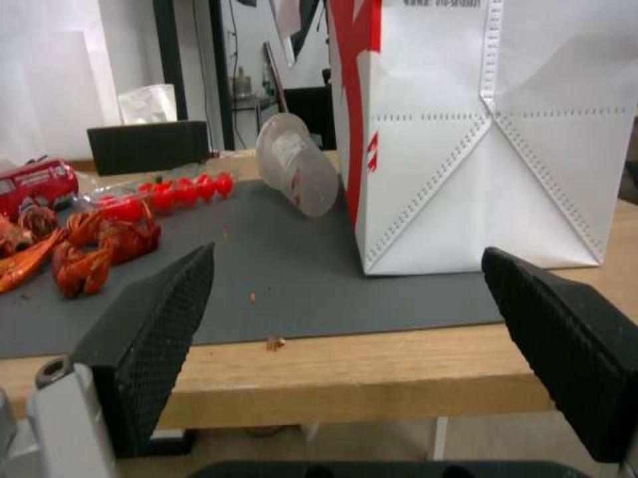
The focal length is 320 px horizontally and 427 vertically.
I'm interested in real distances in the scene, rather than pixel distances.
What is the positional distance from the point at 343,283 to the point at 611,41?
0.226m

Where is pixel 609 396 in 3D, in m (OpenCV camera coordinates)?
(0.064, 0.026, 0.070)

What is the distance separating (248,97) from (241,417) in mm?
1824

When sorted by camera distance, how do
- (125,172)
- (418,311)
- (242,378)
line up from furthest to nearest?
(125,172) → (418,311) → (242,378)

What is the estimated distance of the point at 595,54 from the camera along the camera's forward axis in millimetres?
221

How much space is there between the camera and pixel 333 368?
0.190 metres

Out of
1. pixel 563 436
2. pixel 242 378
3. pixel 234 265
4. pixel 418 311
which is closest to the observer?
pixel 242 378

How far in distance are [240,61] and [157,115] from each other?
6.998ft

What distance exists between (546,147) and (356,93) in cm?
14.6

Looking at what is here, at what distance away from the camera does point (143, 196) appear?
42.1 cm

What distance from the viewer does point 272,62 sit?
2.591m

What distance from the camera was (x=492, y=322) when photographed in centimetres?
21.3

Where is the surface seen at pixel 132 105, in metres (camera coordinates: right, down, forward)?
(-0.427, -0.233, 0.731)

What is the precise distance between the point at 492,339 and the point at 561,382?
4.96 inches

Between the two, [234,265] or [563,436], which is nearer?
[234,265]

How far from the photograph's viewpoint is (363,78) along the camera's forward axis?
238mm

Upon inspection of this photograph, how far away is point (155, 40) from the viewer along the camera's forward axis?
95.4cm

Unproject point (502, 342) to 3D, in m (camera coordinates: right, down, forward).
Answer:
(0.112, 0.047, 0.197)

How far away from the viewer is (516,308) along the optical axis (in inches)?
4.02

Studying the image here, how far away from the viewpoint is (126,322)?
0.256 ft

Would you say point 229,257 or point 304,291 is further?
point 229,257

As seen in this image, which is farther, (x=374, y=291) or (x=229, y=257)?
(x=229, y=257)

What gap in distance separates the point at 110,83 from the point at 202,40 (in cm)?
53.3
